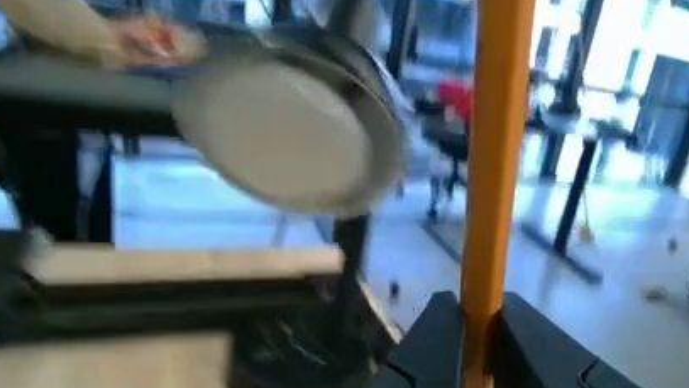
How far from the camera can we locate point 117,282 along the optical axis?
1.843ft

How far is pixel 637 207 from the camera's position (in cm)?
446.5

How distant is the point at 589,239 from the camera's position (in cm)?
354.5

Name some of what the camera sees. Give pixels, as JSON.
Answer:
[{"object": "orange pencil", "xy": [490, 155]}]

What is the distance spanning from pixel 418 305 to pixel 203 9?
2.041 meters

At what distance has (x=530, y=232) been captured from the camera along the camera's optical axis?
3.482 meters

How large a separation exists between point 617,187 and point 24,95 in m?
5.044

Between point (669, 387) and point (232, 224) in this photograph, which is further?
point (232, 224)

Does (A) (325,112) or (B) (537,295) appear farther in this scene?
(B) (537,295)

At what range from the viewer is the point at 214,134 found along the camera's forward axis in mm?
320

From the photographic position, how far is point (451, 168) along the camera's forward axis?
3.673 metres

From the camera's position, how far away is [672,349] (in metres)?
2.313

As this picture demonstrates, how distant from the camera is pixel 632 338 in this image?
7.776ft

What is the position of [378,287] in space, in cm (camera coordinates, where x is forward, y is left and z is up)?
(249.4, -16.0, -42.5)

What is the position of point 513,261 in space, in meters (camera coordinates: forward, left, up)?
(3.015, -0.963, -0.384)

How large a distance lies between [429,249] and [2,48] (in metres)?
2.355

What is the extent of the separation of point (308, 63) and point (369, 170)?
6.9 cm

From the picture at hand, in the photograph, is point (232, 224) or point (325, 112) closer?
point (325, 112)
